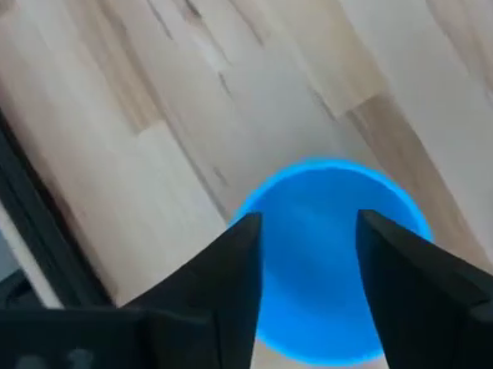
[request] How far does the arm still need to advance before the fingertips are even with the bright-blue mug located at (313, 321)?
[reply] 5.2 cm
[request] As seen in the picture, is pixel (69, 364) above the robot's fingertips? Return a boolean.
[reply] false
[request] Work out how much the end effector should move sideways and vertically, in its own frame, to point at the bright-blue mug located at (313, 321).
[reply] right by 1.0 cm, down by 7.8 cm
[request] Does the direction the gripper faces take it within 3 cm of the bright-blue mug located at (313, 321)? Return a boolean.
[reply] false
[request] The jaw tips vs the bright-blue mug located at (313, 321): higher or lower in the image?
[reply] higher
